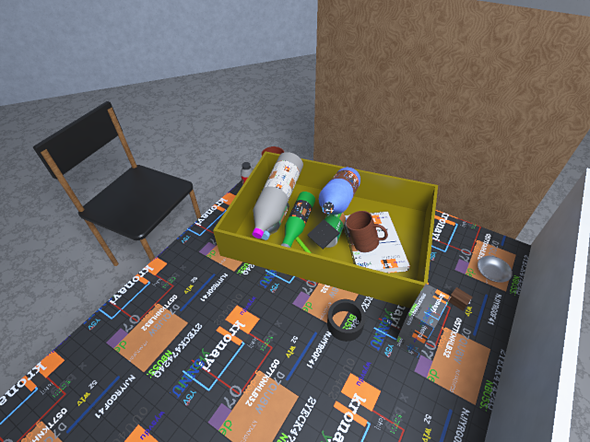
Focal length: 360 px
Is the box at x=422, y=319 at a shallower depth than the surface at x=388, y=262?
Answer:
yes
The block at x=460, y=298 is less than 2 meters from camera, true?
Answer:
yes
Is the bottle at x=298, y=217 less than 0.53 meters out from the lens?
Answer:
no
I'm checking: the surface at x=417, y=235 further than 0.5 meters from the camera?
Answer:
yes
